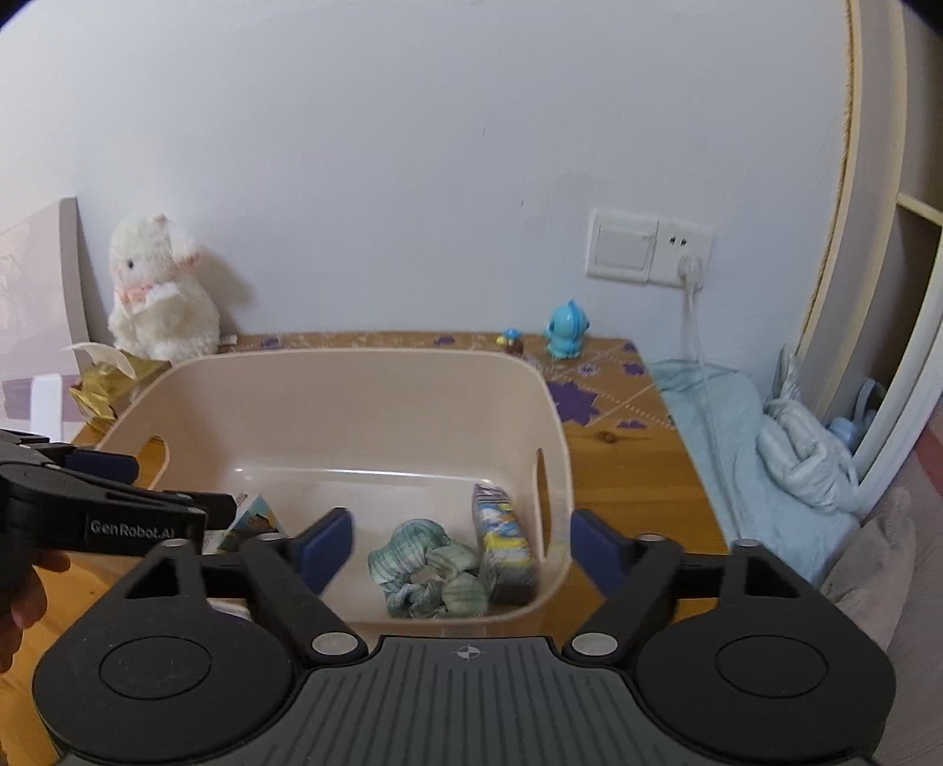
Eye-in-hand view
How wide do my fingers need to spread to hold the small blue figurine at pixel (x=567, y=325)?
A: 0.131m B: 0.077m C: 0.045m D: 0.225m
C

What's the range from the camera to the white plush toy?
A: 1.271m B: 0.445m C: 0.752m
B

